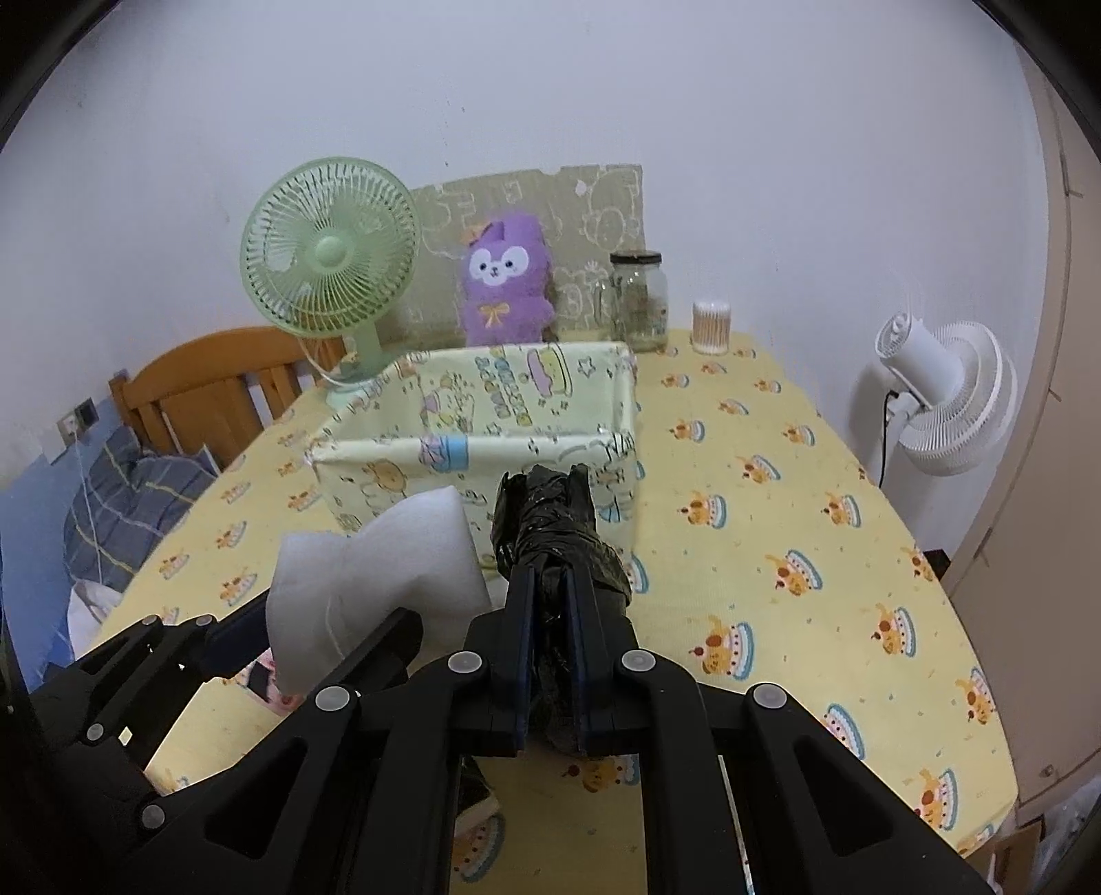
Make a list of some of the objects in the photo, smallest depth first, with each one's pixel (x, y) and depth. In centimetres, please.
1. green electric fan: [331, 245]; 36.4 cm
2. patterned fabric storage box: [464, 419]; 37.0 cm
3. cotton swab container: [711, 321]; 53.2 cm
4. glass jar: [633, 300]; 53.7 cm
5. purple plush toy: [506, 271]; 55.2 cm

